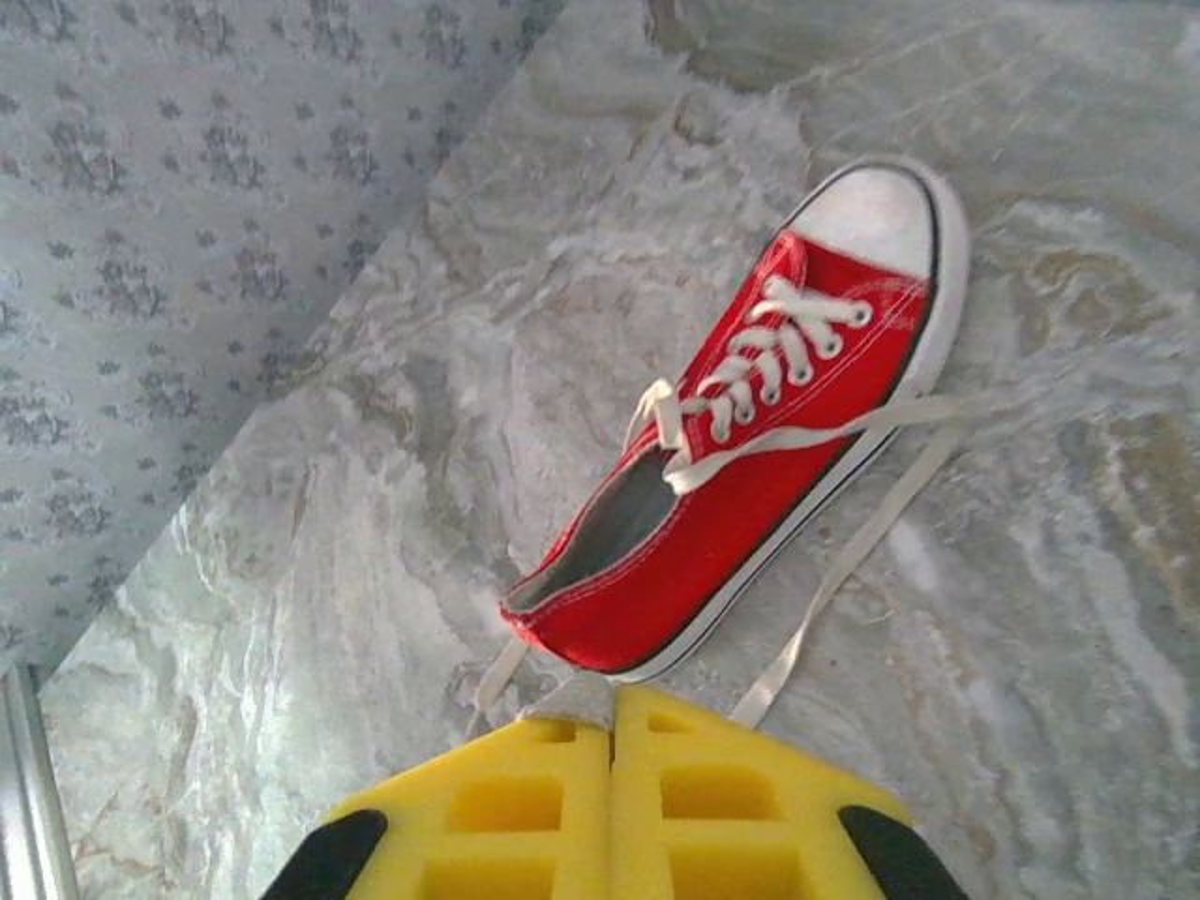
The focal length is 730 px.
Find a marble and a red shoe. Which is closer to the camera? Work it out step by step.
Marble: at (293, 647), depth ~ 42.9 cm
Red shoe: at (839, 327), depth ~ 28.8 cm
Compare the depths: 28.8 < 42.9
Closer: red shoe
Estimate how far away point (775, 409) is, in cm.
28.5
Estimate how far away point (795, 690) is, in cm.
28.1
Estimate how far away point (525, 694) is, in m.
0.339
